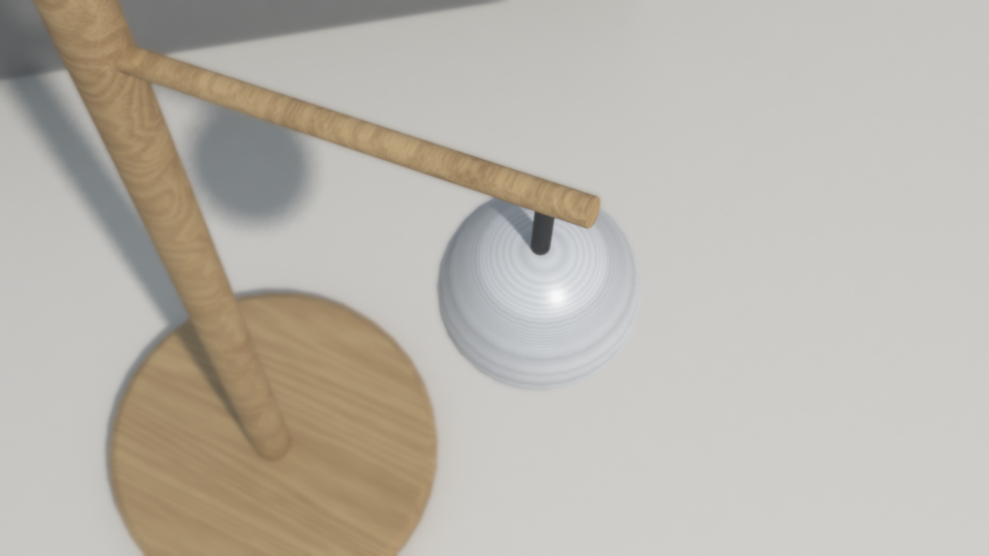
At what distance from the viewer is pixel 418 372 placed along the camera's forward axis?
550 mm

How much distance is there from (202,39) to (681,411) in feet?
0.780

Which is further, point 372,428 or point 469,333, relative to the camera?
point 372,428

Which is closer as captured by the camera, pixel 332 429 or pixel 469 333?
pixel 469 333

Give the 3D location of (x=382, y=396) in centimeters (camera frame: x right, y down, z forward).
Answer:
(-4.0, 4.2, 54.4)

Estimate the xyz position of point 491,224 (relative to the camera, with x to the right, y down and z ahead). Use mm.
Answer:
(0, -9, 268)

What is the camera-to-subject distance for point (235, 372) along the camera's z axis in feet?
1.437

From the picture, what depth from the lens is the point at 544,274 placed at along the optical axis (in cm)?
26.2

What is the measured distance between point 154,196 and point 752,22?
35.6cm

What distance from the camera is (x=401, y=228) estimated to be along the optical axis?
58.2 centimetres

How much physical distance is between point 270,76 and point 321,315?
109 mm

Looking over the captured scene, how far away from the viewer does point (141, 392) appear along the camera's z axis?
1.779ft

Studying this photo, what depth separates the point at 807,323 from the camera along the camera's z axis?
1.877 ft

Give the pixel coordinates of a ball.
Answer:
(537, 296)

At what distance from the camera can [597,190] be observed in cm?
59.0

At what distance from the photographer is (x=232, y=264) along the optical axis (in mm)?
576

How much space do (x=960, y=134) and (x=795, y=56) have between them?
0.236ft

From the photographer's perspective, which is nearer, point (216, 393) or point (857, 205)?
point (216, 393)
